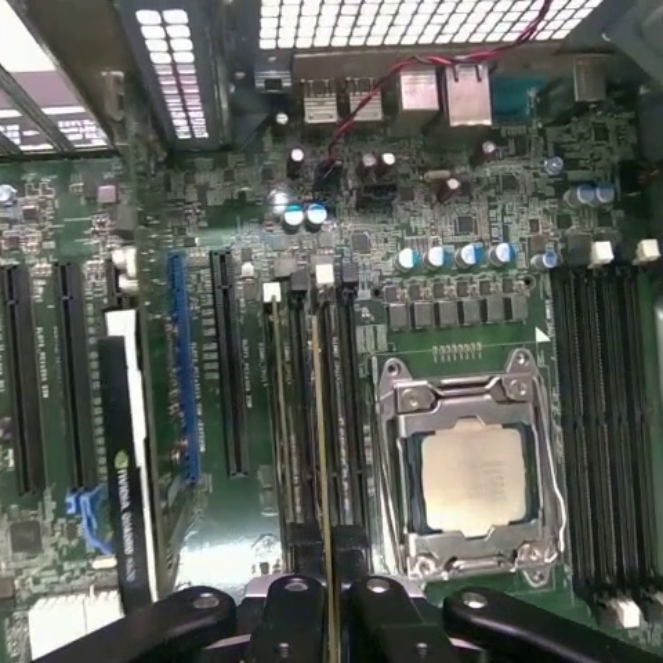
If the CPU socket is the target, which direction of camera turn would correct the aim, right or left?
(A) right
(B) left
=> (A)
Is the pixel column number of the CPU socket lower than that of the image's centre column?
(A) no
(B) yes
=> (A)
